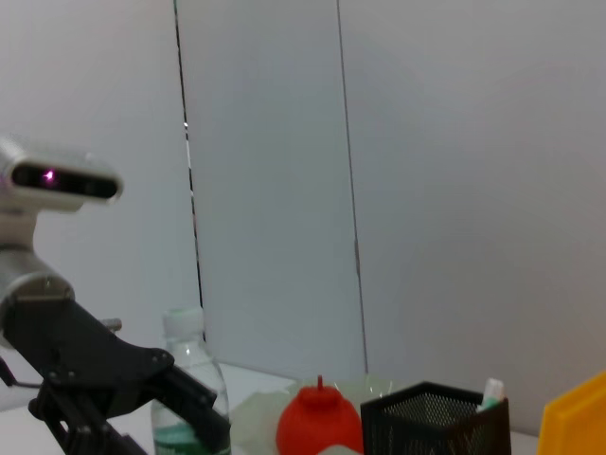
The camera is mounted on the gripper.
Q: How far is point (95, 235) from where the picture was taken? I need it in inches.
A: 36.8 in, roughly.
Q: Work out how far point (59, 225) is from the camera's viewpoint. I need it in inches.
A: I'd say 35.4 in.
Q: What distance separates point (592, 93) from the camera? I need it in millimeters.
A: 522 mm, roughly.
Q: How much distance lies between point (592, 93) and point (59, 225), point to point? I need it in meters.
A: About 0.756 m, straight-line.
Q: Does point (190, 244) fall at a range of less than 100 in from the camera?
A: Yes
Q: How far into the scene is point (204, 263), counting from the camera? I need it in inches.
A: Approximately 40.7 in.
